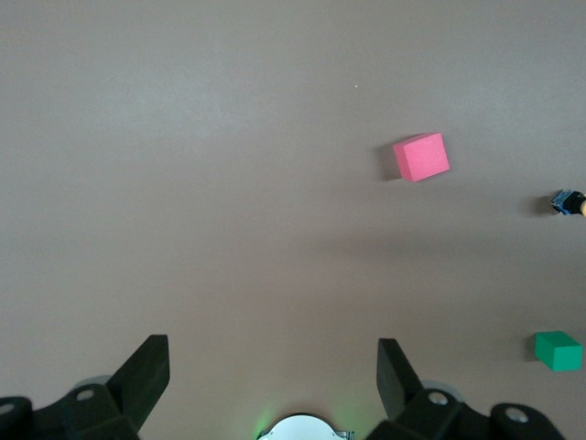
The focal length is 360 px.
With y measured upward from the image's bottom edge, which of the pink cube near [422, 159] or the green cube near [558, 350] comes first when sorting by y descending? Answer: the pink cube
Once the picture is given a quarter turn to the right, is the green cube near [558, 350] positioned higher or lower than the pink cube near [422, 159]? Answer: lower
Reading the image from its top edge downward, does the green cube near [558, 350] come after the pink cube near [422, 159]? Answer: yes
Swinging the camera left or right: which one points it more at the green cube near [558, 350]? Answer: right
